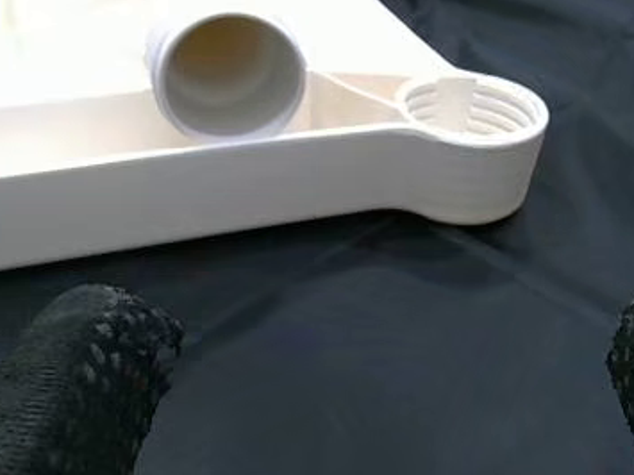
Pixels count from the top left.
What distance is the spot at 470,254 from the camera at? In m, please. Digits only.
0.227
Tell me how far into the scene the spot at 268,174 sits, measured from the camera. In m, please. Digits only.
0.207
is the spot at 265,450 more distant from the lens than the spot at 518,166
No.
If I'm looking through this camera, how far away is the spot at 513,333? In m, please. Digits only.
0.200
